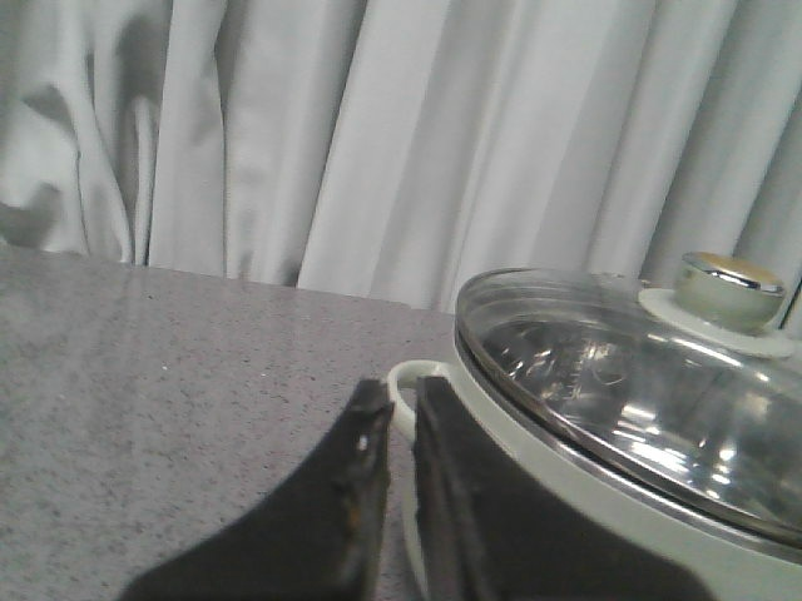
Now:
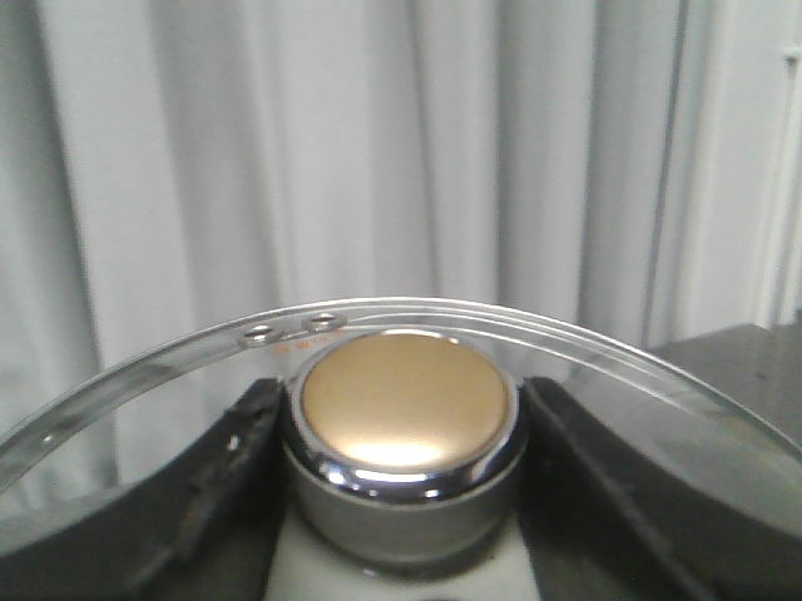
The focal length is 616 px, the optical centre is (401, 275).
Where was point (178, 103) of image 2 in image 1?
out of view
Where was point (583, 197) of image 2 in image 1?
[758, 181]
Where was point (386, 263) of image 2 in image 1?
[566, 177]
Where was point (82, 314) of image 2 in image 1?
[323, 140]
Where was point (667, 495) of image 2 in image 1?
on the gripper
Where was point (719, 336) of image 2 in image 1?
out of view
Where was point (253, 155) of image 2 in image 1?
[487, 54]
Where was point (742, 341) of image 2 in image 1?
out of view
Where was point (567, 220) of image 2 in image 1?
[736, 199]
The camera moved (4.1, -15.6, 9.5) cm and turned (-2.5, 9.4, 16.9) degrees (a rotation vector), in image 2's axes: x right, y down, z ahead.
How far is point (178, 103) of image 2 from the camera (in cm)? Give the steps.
Match in image 1: out of view, so can't triangulate
Estimated depth ≈ 48.1 cm
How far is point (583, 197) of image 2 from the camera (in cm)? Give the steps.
Match in image 1: (758, 181)
Lens distortion: small
With the camera's turn undone = (758, 181) rotated by (2.5, -9.4, -16.9) degrees = (595, 82)
Disparity in y = 82 − 197 = -115 px
Pixels from centre = 82 − 275 = -193 px
Depth = (focal length × move down − pixels from centre × move ahead) / disparity = (616 × (-15.6) − (-193) × 9.5) / (-115) = (-9609.6 − (-1833.5)) / (-115) = -7776.1 / (-115) = 67.6 cm
